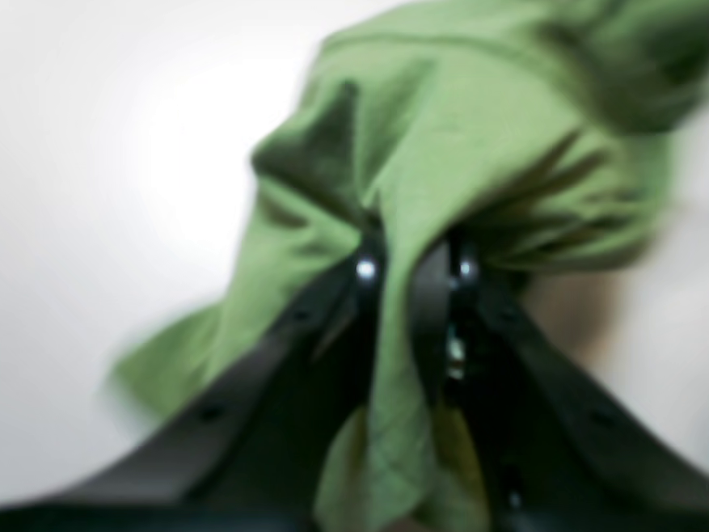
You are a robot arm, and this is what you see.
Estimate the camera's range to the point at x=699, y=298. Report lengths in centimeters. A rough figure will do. 21cm
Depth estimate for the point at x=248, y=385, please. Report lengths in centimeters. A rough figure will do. 7cm
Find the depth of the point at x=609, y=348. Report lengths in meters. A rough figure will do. 0.20m
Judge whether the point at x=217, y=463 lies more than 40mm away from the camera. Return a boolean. true
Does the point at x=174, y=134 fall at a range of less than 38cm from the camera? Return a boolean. true
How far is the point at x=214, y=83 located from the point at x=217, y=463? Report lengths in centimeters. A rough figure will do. 23cm
